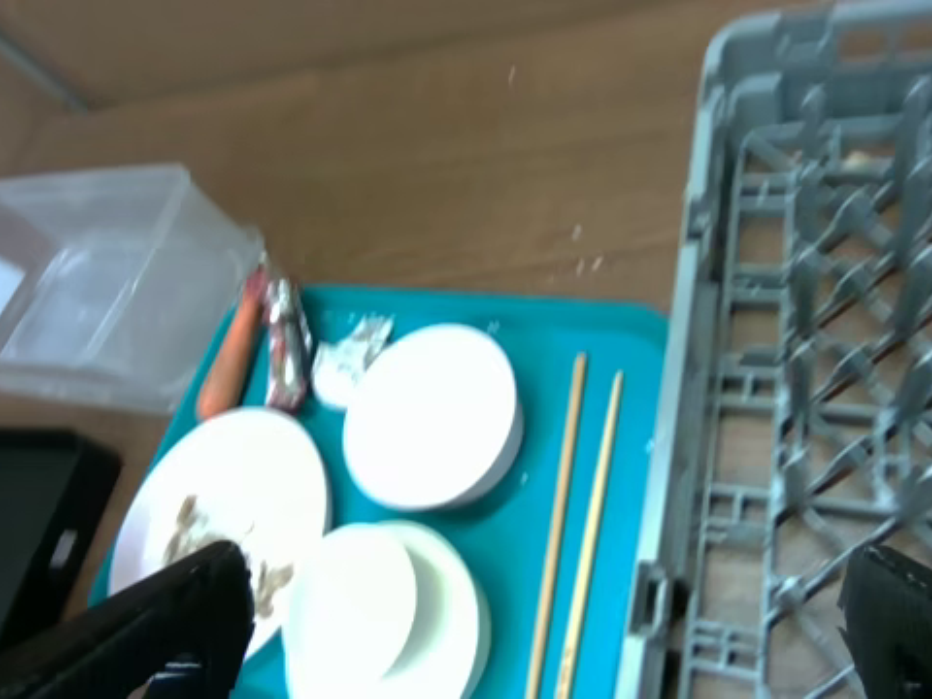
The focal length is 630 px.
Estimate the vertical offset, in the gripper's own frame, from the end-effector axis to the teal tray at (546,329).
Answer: down 10.5 cm
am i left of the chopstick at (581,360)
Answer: yes
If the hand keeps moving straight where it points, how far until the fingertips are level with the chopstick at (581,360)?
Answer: approximately 31.4 cm
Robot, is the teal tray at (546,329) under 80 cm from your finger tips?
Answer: yes
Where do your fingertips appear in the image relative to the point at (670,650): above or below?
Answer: above
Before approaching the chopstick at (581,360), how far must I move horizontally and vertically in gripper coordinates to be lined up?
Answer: right 2.1 cm / down 11.4 cm
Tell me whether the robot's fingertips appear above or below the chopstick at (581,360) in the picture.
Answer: below
